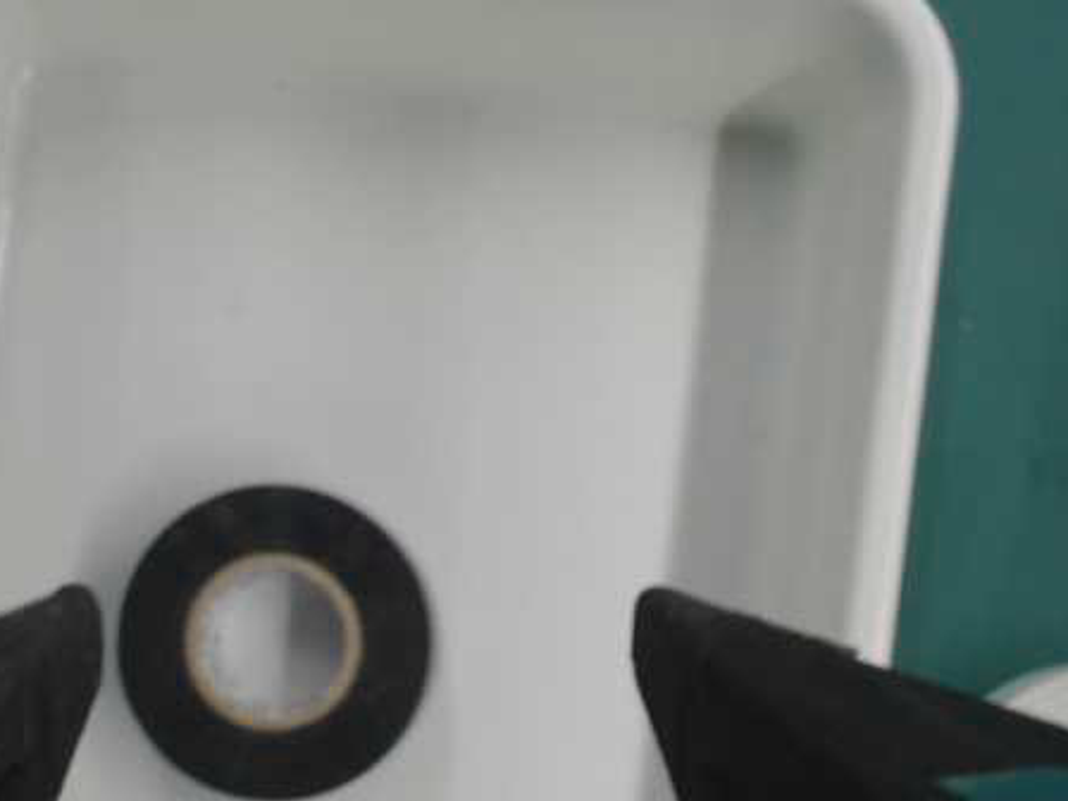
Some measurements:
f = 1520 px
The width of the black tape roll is sixty-five millimetres.
